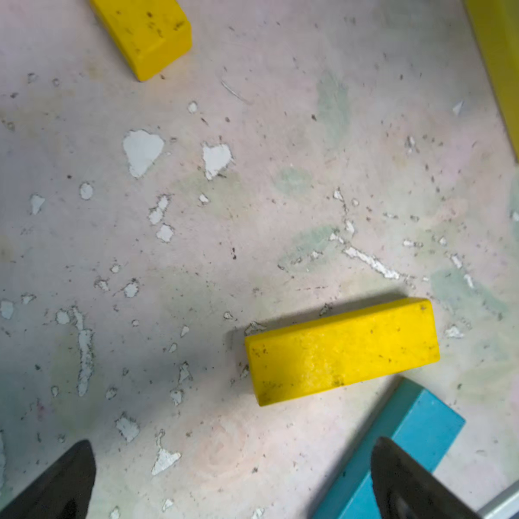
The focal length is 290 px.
pointing at the yellow plank located at <148, 26>: required horizontal and vertical move
a: right by 3.5 cm, up by 12.1 cm
b: left by 3.5 cm, down by 12.1 cm
c: left by 3.5 cm, up by 12.1 cm
d: right by 3.5 cm, down by 12.1 cm
c
The yellow block located at <318, 355> — left of the gripper or not?
a: Yes
b: No
b
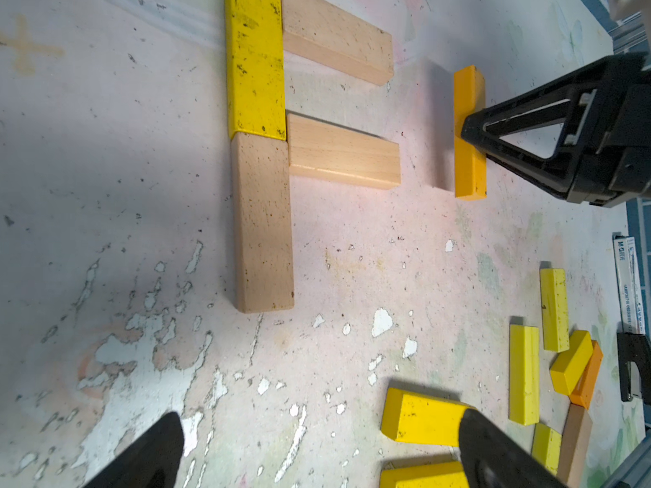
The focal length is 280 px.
pointing at the yellow block located at <255, 73>: required horizontal and vertical move
a: left by 3.5 cm, up by 10.1 cm
b: left by 3.5 cm, down by 10.1 cm
c: right by 3.5 cm, up by 10.1 cm
d: right by 3.5 cm, down by 10.1 cm
a
The orange block located at <582, 394> — left of the gripper or not?
a: No
b: Yes
a
